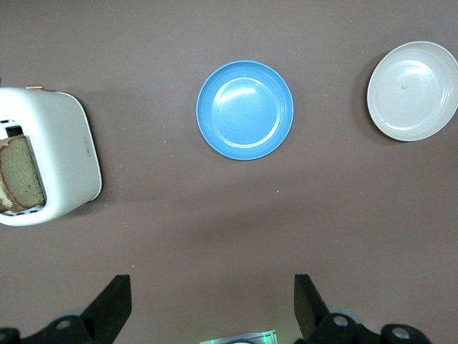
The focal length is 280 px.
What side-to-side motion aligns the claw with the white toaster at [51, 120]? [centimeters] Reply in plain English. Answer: The lateral move that lines the hand up with the white toaster at [51, 120] is 28.7 cm to the left.
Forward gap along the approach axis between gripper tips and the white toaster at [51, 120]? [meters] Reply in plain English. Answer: Measured along the approach axis, the fingertips are short of the white toaster at [51, 120] by 0.303 m.
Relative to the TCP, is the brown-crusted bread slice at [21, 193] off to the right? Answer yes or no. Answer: no
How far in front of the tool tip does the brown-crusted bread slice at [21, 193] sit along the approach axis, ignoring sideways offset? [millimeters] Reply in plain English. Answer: Along the tool axis, the brown-crusted bread slice at [21, 193] sits beyond the tool tip by 241 mm.
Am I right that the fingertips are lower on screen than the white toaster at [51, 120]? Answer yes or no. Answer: Yes.
